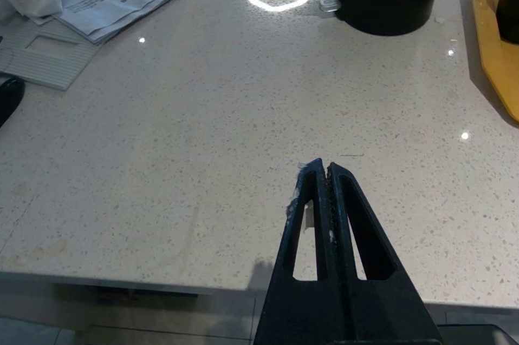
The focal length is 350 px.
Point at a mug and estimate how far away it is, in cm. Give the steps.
Location: (387, 12)
Edges: (336, 12), (430, 12)
Apparent size = 430 - 336 = 94 px
Actual size ≈ 12.9 cm
Distance = focal length * actual size / apparent size = 350 * 12.9 / 94 = 48.0 cm
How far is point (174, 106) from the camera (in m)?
0.426
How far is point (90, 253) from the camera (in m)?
0.341
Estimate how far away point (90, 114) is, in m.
0.426
